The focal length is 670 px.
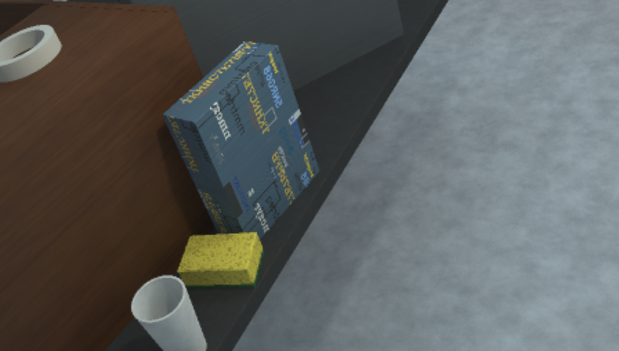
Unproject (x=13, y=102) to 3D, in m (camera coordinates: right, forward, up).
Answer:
(-0.353, 0.761, 0.086)

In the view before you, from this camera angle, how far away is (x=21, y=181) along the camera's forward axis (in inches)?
28.00

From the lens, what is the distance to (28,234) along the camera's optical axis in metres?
0.733

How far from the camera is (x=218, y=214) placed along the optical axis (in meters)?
0.928

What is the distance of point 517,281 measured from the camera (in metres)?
1.618

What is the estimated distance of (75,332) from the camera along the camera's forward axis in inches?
32.23

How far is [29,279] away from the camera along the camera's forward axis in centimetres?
74.7

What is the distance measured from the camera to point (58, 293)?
785 millimetres

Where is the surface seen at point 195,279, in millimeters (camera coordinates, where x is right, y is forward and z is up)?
(-152, 895, -139)

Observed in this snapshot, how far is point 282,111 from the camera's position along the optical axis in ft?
3.049

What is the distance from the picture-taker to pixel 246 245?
2.934ft
